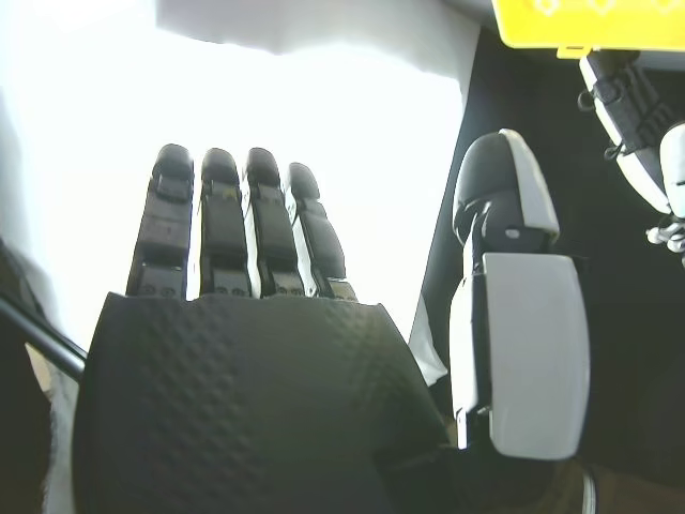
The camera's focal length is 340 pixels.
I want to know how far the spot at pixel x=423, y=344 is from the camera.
Approx. 69.0 cm.
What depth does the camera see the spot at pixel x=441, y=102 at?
Approx. 50.8 cm.
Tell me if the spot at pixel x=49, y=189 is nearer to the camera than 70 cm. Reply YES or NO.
YES.
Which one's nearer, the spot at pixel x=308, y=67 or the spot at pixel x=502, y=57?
The spot at pixel x=308, y=67.
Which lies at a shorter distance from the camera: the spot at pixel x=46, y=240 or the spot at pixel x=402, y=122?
The spot at pixel x=46, y=240.
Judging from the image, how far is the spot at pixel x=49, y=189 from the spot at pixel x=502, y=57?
Approx. 64.7 cm.
